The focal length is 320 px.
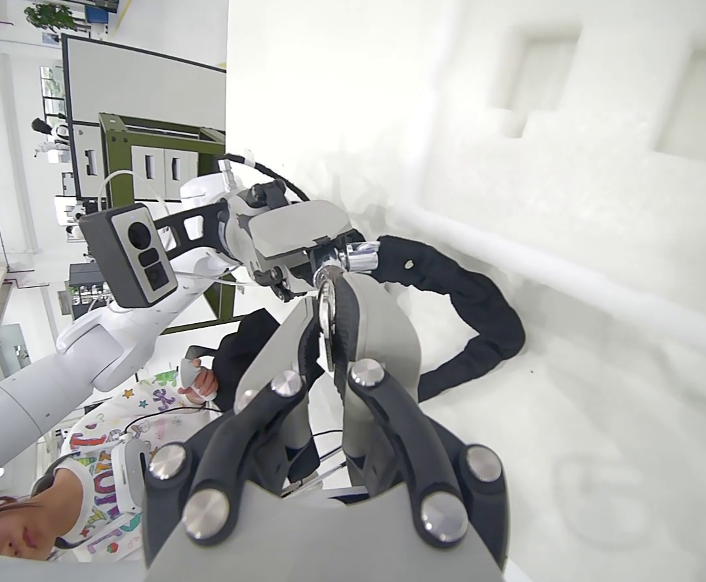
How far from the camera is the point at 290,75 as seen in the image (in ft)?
1.280

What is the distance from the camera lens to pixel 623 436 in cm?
18.9

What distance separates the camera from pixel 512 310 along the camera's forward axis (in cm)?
22.4

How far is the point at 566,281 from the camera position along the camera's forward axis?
6.55 inches

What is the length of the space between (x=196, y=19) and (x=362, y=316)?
341.7 centimetres

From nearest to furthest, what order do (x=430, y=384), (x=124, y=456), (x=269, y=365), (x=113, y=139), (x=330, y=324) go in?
(x=269, y=365) → (x=330, y=324) → (x=430, y=384) → (x=124, y=456) → (x=113, y=139)

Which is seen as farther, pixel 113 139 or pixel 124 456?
pixel 113 139

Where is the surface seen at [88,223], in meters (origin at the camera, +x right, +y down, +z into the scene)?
(-0.163, -0.042, 0.181)

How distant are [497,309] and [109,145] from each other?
3.072 ft

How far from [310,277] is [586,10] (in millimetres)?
199

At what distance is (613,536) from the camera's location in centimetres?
19.8

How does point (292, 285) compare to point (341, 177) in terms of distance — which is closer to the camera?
point (292, 285)

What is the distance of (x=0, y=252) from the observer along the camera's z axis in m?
4.685

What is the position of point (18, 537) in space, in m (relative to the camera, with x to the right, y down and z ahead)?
(-0.598, 0.440, 0.459)

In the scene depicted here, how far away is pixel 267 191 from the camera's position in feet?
0.673

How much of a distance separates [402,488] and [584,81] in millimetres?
197

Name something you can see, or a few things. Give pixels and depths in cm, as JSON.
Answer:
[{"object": "silver key", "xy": [325, 316], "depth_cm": 12.1}]

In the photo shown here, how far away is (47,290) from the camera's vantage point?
202.69 inches
